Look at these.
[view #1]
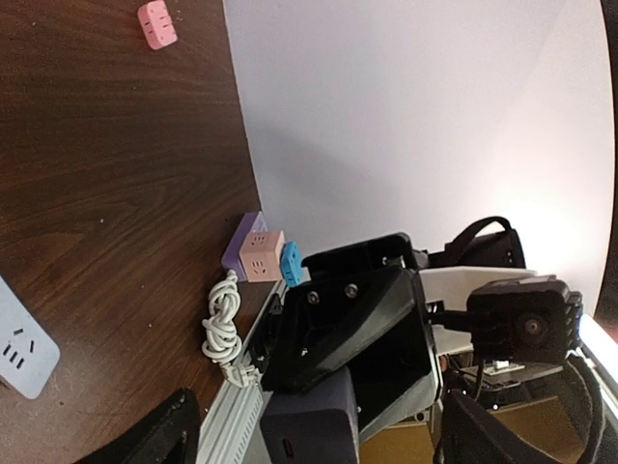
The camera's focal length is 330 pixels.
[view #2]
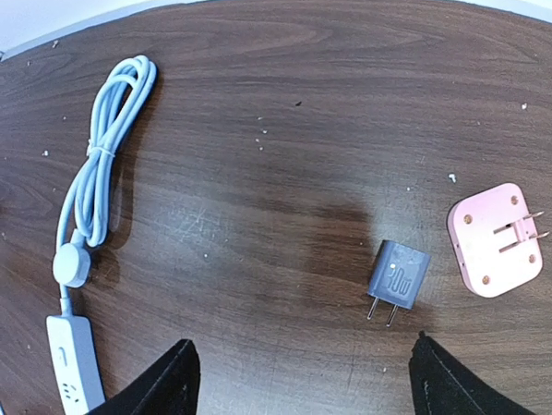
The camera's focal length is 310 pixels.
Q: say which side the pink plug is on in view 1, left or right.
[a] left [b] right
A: [a]
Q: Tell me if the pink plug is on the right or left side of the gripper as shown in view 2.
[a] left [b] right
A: [b]
